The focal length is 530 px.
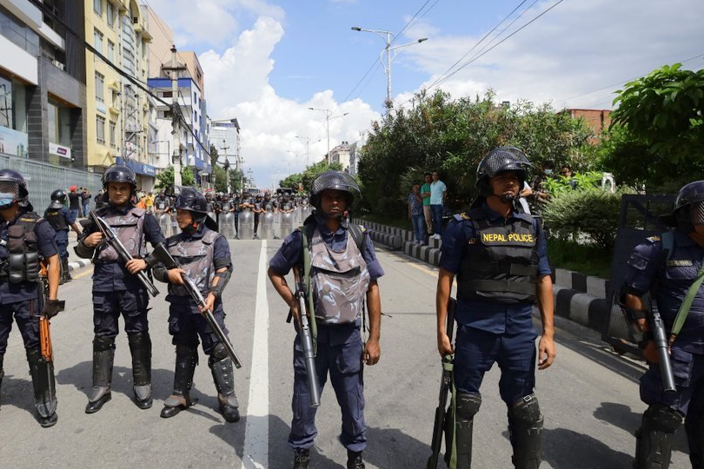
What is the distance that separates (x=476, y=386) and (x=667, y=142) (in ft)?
13.9

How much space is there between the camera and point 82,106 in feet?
106

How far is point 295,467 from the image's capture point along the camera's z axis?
9.68ft

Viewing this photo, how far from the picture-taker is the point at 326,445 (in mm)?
3459

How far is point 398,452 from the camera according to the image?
3425 millimetres

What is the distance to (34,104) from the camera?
26324mm

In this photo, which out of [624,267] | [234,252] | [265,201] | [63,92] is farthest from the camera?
[63,92]

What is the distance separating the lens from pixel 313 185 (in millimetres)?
2973

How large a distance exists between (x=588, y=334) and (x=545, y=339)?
4314 millimetres

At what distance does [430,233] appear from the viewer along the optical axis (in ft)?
47.5

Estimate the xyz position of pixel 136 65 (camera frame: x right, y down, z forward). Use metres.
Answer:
(-18.57, -14.51, 43.87)

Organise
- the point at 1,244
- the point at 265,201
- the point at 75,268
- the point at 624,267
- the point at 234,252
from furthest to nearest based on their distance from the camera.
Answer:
1. the point at 265,201
2. the point at 234,252
3. the point at 75,268
4. the point at 624,267
5. the point at 1,244

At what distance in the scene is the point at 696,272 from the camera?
2981 mm

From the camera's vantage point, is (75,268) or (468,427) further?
(75,268)

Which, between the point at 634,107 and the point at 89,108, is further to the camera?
the point at 89,108

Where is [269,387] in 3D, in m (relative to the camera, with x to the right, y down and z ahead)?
(-0.69, 1.26, 4.42)

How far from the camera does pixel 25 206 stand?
12.6 ft

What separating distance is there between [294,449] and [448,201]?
1340cm

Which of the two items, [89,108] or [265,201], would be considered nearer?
[265,201]

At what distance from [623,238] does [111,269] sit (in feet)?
16.7

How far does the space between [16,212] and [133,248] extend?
864mm

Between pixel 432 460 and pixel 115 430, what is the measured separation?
214 centimetres

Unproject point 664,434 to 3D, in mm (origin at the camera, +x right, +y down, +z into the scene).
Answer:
(1638, 1052, 2987)
